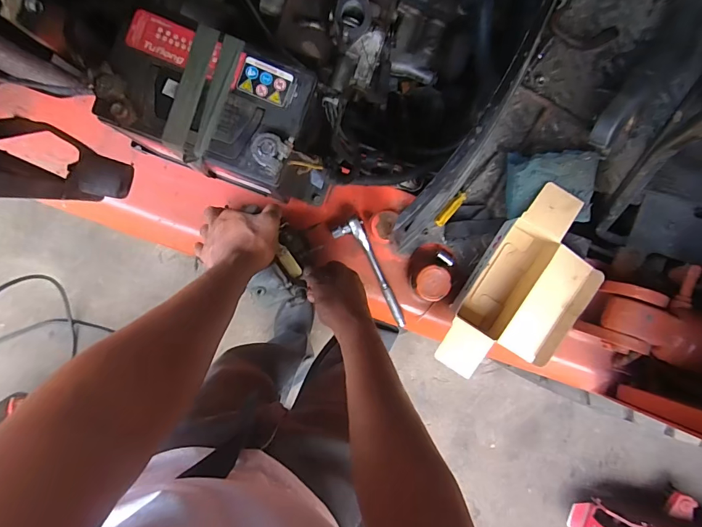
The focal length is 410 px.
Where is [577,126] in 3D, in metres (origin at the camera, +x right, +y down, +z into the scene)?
(0.377, -0.228, 0.651)

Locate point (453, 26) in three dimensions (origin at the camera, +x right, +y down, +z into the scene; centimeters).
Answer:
(15.6, -35.7, 60.5)

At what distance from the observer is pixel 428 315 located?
68.0 centimetres

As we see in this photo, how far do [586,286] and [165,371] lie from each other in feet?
1.870

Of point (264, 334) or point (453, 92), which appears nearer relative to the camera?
point (453, 92)

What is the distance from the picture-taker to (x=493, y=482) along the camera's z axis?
1.383 m

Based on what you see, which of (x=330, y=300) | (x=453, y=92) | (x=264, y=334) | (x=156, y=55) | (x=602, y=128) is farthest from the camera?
(x=264, y=334)

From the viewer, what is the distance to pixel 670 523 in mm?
1322

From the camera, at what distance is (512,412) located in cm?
138.6

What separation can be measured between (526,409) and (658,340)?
964 millimetres

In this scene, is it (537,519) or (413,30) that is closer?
(413,30)

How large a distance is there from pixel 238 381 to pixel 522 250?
0.529 m

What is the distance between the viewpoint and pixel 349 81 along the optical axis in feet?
1.859

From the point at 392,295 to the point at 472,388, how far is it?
0.870 metres

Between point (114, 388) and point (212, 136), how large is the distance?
0.801 ft

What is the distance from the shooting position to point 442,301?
2.194ft

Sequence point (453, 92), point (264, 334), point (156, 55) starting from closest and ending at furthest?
point (156, 55) < point (453, 92) < point (264, 334)

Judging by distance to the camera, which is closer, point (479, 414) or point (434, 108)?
point (434, 108)

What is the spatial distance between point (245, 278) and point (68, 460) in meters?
0.248

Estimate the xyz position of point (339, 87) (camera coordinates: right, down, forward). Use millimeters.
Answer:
(-14, -239, 555)

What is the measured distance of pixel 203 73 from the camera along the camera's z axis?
16.04 inches

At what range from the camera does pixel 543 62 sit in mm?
654

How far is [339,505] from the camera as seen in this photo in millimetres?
491
